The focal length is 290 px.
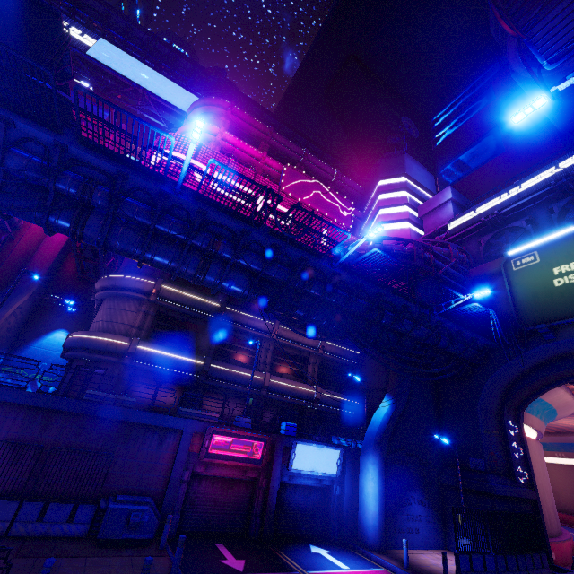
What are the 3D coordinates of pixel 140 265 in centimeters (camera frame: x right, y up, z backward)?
(-642, 96, -1257)

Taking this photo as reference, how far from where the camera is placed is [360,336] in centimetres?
1578

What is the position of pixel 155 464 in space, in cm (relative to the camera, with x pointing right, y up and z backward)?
(-621, -838, -1357)

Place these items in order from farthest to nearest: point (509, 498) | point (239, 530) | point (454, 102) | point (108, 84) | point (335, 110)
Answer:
point (335, 110) > point (454, 102) > point (108, 84) > point (509, 498) > point (239, 530)

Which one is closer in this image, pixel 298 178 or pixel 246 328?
pixel 246 328

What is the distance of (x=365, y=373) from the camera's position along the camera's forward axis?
89.8ft

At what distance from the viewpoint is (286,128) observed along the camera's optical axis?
4422cm

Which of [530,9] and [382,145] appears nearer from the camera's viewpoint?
[530,9]

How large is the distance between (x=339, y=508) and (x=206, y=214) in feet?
60.9

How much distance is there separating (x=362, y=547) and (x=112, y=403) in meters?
15.2

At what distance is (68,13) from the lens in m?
34.1

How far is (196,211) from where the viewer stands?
11.8m

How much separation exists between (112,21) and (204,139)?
2221 centimetres

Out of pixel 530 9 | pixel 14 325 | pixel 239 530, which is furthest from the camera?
pixel 14 325

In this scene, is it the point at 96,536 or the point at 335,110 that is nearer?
the point at 96,536

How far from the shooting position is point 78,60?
108 feet

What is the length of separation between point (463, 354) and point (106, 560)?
19.9m

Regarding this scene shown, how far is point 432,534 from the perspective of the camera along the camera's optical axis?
17719mm

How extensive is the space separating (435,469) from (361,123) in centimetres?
5574

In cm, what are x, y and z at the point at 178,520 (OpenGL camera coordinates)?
(-507, -1087, -1335)

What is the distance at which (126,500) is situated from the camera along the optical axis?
11.7 metres

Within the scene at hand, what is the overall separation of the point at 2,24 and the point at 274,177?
913 inches

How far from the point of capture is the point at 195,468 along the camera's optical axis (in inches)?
573
